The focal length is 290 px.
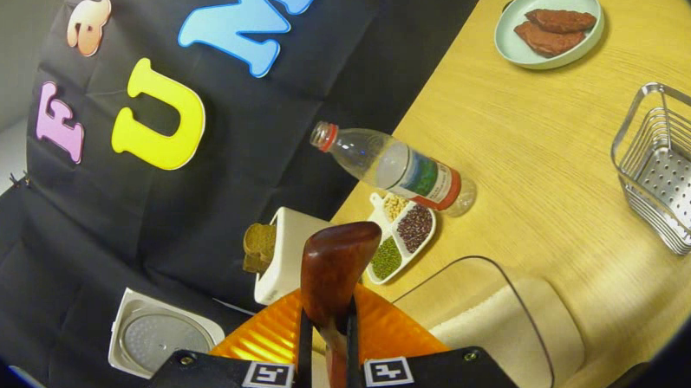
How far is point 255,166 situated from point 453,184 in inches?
25.19

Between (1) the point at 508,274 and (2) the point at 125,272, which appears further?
(2) the point at 125,272

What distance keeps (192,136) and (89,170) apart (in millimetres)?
545

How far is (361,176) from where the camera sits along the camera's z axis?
327 mm

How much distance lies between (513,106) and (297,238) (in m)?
0.438

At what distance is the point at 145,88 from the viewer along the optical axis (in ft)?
2.109

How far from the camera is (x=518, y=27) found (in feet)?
1.040

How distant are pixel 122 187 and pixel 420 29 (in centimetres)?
117.2

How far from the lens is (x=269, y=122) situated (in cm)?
76.1

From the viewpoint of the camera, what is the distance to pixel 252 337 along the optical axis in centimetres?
8.8

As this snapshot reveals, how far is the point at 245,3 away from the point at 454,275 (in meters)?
0.865

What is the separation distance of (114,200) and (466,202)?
45.18 inches

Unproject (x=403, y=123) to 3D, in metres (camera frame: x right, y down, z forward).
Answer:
(0.142, -0.190, 0.644)

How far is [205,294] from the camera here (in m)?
1.027

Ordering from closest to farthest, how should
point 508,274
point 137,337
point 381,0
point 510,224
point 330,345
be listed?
point 330,345, point 508,274, point 510,224, point 137,337, point 381,0

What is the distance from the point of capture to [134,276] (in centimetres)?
86.7

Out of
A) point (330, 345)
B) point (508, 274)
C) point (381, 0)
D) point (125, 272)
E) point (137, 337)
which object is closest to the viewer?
point (330, 345)

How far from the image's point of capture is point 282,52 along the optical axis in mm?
661

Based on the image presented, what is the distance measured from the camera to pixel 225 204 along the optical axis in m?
0.866

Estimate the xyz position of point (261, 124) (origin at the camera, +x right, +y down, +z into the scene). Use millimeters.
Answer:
(-243, -227, 761)

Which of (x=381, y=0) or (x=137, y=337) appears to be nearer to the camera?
(x=137, y=337)

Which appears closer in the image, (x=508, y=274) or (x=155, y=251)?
(x=508, y=274)

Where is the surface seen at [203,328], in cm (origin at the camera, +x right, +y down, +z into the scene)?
(-29.1, 33.6, 47.4)
